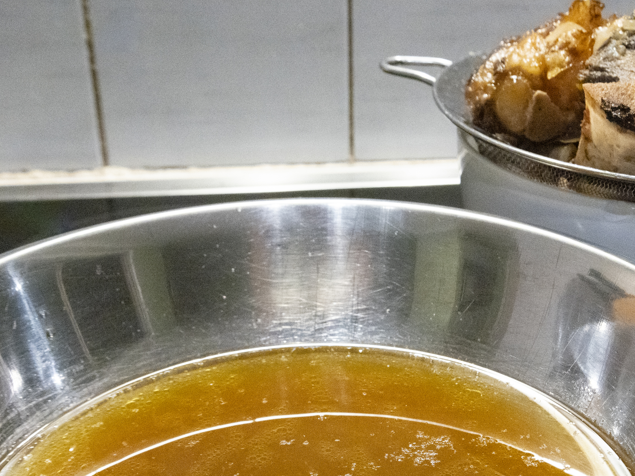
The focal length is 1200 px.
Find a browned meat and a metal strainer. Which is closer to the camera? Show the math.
Browned meat: pixel (537, 79), depth ≈ 59.0 cm
Metal strainer: pixel (634, 183), depth ≈ 53.5 cm
Depths: 53.5 < 59.0
Closer to the camera: metal strainer
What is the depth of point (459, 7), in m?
0.780
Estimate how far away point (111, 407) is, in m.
0.566
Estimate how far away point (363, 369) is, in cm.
59.4
